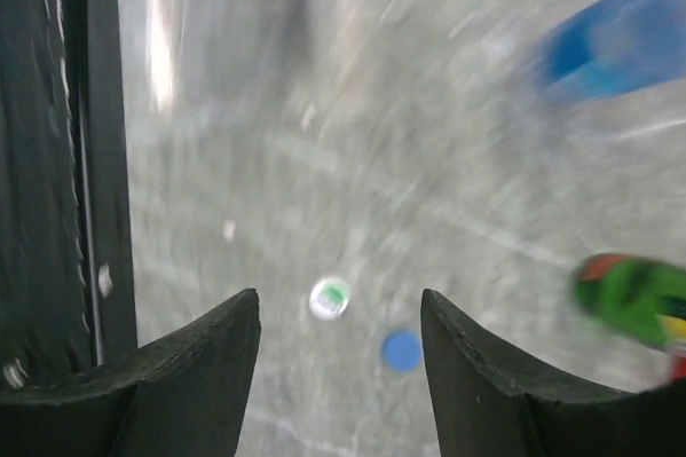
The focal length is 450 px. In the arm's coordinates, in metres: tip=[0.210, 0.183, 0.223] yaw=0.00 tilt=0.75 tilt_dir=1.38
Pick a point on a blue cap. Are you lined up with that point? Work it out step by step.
Blue cap: pixel (400, 349)
Spot straight below the gripper: (302, 230)
Gap right in the picture ≈ 0.080 m
Gap up in the picture ≈ -0.103 m
Picture right, in the arm's axes = (cos(yaw), sin(yaw)) = (cos(0.00), sin(0.00)) = (1.000, 0.000)
Picture up, in the arm's axes = (-sin(yaw), cos(yaw)) = (0.000, 1.000)
Move = gap right × picture right + gap up × picture up = 0.080 × (1.000, 0.000) + (-0.103) × (0.000, 1.000) = (0.080, -0.103) m
Goal = tip + move = (0.210, 0.183) + (0.080, -0.103) = (0.290, 0.080) m
Length of the move = √(0.080² + (-0.103)²) = 0.130 m
Lined up (within 0.02 m)? 0.130 ≥ 0.02, so no
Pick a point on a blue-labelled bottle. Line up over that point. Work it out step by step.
Blue-labelled bottle: pixel (645, 36)
Spot straight below the gripper: (302, 230)
Gap right in the picture ≈ 0.178 m
Gap up in the picture ≈ 0.118 m
Picture right, in the arm's axes = (cos(yaw), sin(yaw)) = (cos(0.00), sin(0.00)) = (1.000, 0.000)
Picture up, in the arm's axes = (-sin(yaw), cos(yaw)) = (0.000, 1.000)
Move = gap right × picture right + gap up × picture up = 0.178 × (1.000, 0.000) + 0.118 × (0.000, 1.000) = (0.178, 0.118) m
Goal = tip + move = (0.210, 0.183) + (0.178, 0.118) = (0.388, 0.301) m
Length of the move = √(0.178² + 0.118²) = 0.214 m
Lined up already (within 0.02 m)? 0.214 ≥ 0.02, so no
